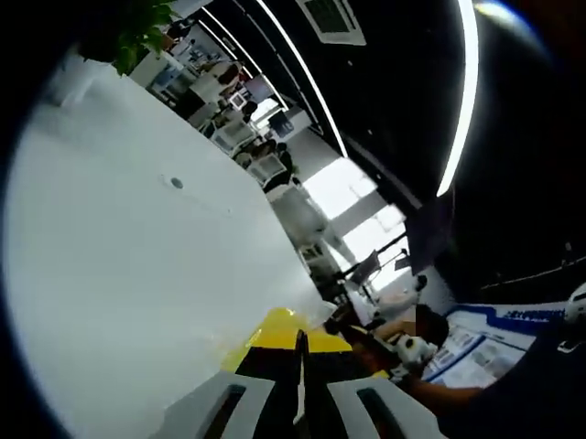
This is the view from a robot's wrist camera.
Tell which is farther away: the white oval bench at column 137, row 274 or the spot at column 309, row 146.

The spot at column 309, row 146

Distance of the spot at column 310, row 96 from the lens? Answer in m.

Approximately 4.253 m

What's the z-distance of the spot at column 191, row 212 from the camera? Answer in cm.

Approximately 41.0 cm

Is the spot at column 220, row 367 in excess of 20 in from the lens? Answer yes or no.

No

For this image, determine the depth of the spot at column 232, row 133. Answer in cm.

Approximately 214.7 cm

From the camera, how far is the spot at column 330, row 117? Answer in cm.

Approximately 388.8 cm

